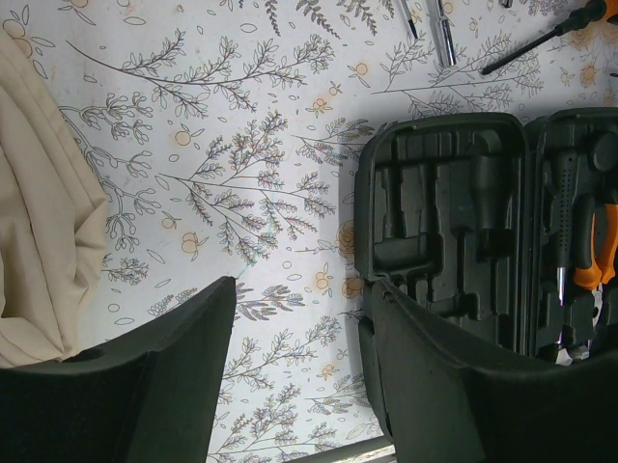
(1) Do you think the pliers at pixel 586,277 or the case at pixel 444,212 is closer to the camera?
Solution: Closer: the case
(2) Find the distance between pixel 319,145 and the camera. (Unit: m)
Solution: Roughly 0.265 m from the viewpoint.
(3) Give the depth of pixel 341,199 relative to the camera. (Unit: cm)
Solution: Around 27.8 cm.
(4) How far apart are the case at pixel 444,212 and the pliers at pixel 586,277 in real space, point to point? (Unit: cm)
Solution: About 18.4 cm apart.
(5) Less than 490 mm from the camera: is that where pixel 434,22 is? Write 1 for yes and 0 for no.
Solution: 1
